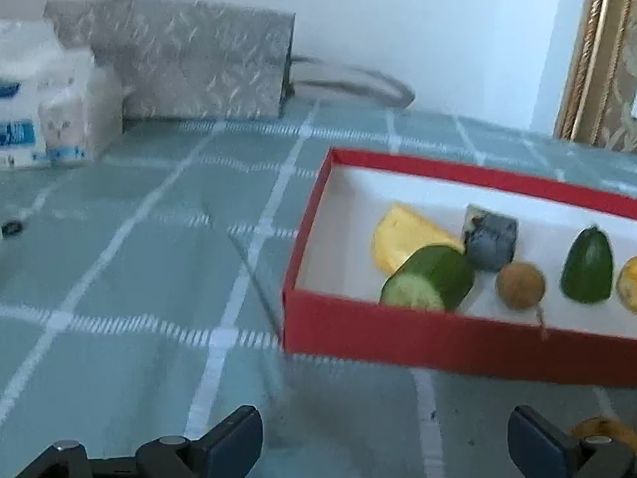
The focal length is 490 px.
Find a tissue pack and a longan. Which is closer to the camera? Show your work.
Tissue pack: pixel (41, 119), depth ≈ 31.0 cm
Longan: pixel (521, 286), depth ≈ 24.9 cm
Comparison: 24.9 < 31.0
Closer: longan
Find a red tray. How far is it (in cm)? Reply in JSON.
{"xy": [521, 333], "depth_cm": 19.9}
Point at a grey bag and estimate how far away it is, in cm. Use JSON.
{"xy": [177, 60], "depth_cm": 42.8}
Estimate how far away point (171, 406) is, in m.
0.174
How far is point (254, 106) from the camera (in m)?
0.459
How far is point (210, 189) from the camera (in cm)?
33.4
